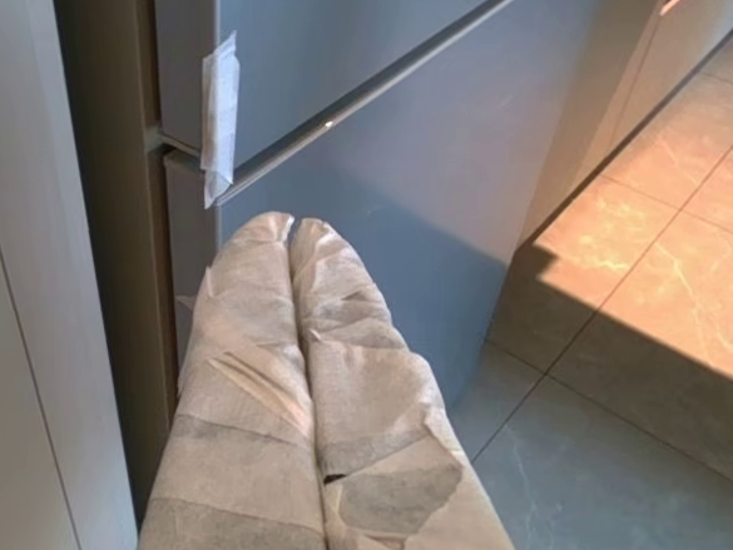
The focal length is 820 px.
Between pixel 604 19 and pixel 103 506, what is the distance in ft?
3.156

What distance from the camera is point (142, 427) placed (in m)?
0.717

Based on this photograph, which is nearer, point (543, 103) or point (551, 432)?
point (543, 103)

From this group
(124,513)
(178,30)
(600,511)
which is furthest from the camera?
(600,511)

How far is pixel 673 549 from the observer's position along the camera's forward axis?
4.084 ft

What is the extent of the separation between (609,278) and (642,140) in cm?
47.6

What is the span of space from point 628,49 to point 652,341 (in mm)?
504

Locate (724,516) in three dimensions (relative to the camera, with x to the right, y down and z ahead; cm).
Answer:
(51.7, 35.9, 129.7)

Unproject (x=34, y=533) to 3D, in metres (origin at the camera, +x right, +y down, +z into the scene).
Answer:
(-0.277, 0.217, 0.636)

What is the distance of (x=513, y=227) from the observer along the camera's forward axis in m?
1.103

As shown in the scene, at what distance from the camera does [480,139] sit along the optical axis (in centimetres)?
82.1

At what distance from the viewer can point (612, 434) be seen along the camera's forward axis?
138.0 centimetres

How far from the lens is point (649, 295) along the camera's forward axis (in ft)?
5.307

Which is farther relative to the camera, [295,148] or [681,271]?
[681,271]

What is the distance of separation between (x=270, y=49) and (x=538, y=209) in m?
1.107

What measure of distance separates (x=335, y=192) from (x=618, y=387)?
0.981 meters

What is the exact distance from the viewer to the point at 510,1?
0.711m

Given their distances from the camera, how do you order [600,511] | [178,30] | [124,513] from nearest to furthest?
[178,30]
[124,513]
[600,511]

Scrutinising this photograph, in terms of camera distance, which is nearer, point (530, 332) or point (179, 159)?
point (179, 159)

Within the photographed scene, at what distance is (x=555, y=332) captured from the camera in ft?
4.994

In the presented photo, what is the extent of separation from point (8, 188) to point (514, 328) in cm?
117.8

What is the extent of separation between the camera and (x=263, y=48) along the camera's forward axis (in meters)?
0.451

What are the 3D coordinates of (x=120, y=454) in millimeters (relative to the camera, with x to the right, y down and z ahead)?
(-222, 162, 704)
